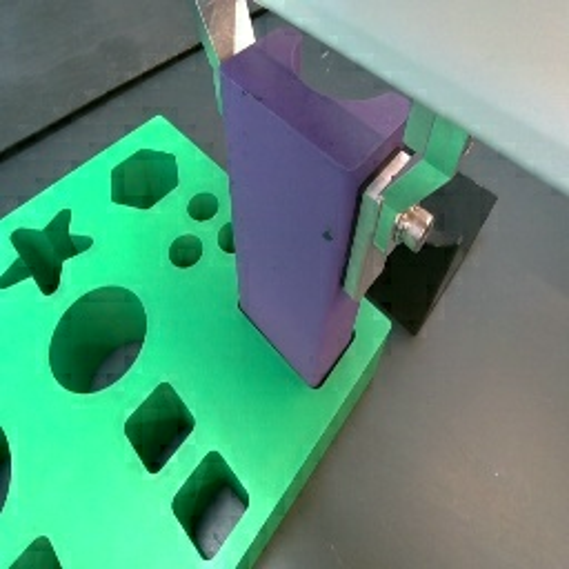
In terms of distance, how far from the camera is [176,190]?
0.241 m

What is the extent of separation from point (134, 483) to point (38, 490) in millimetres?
42

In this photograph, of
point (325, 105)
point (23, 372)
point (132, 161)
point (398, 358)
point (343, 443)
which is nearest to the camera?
point (325, 105)

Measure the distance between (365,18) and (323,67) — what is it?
385mm

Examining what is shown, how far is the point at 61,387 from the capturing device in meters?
0.174

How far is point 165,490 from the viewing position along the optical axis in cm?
15.2

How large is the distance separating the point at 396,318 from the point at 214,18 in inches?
7.42

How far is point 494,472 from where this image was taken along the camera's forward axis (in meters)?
0.204

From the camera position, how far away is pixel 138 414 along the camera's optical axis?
6.77 inches

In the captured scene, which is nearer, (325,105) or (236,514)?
(325,105)

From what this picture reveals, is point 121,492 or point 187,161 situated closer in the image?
point 121,492

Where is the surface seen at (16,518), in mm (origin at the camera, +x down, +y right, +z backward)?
(74, -111, -147)

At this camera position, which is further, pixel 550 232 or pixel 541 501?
pixel 550 232

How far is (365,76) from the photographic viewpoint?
40.8 cm

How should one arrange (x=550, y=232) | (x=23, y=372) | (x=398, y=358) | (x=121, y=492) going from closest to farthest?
1. (x=121, y=492)
2. (x=23, y=372)
3. (x=398, y=358)
4. (x=550, y=232)

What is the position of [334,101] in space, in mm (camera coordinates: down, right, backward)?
(-45, 18, -112)

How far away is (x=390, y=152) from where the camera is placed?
0.108 meters

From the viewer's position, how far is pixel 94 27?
1.216 feet

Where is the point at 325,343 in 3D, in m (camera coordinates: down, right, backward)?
(0.019, 0.021, -0.156)

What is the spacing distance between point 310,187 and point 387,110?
0.104ft

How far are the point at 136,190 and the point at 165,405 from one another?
14.7 cm

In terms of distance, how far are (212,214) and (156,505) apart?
15.0 centimetres

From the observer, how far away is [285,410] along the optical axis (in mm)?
169
